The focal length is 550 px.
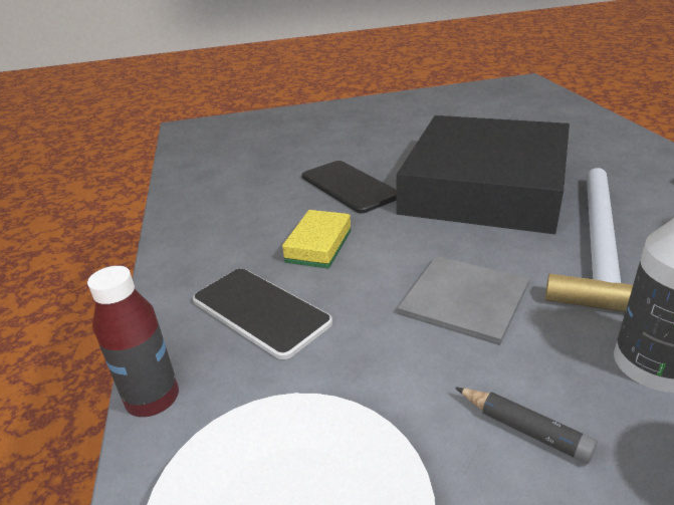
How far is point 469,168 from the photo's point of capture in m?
0.679

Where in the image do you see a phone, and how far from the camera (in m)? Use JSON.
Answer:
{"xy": [351, 186], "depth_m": 0.771}

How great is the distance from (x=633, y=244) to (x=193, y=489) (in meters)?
0.526

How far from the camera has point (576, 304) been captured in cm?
53.4

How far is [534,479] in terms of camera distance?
38.5cm

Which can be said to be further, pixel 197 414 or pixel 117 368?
pixel 197 414

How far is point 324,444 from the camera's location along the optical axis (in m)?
0.414

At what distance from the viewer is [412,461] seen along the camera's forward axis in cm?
38.4

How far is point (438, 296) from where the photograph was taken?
551 millimetres

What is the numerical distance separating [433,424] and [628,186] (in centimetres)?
49.2

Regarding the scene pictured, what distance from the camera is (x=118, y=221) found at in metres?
2.069

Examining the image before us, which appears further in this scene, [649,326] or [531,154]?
[531,154]

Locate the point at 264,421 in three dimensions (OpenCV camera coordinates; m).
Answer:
(-0.057, 0.132, 0.427)

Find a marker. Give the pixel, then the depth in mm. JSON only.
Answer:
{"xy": [533, 424], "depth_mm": 405}

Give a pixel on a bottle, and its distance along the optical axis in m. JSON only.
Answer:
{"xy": [132, 343], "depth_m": 0.413}

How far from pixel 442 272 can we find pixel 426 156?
7.84 inches

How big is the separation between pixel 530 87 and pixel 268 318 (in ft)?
2.732

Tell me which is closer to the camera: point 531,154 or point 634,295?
point 634,295

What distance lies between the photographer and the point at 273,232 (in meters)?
0.694

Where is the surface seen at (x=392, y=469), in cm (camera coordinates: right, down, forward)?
(3.9, 15.3, 38.5)
